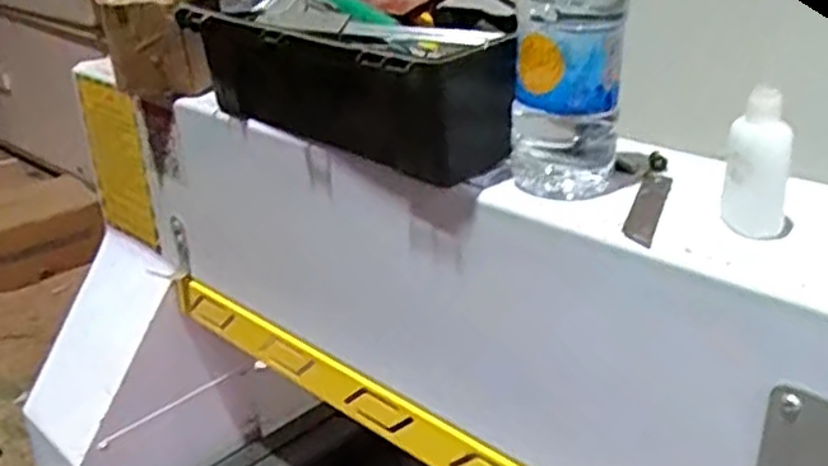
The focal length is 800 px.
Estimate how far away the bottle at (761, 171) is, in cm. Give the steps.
Edges: (765, 85), (750, 238)
Actual size ≈ 8.2 cm
Apparent size = √((765 − 750)² + (238 − 85)²) = 154 px
Distance = focal length × actual size ÷ apparent size = 800 × 8.2 ÷ 154 = 42.6 cm
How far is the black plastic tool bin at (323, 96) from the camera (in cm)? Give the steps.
Edges: (176, 20), (516, 20)
Actual size ≈ 25.4 cm
Apparent size = 516 − 176 = 340 px
Distance = focal length × actual size ÷ apparent size = 800 × 25.4 ÷ 340 = 59.8 cm
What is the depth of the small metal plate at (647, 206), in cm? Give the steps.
Edges: (658, 174), (635, 242)
Actual size ≈ 4.2 cm
Apparent size = √((658 − 635)² + (242 − 174)²) = 72 px
Distance = focal length × actual size ÷ apparent size = 800 × 4.2 ÷ 72 = 46.7 cm
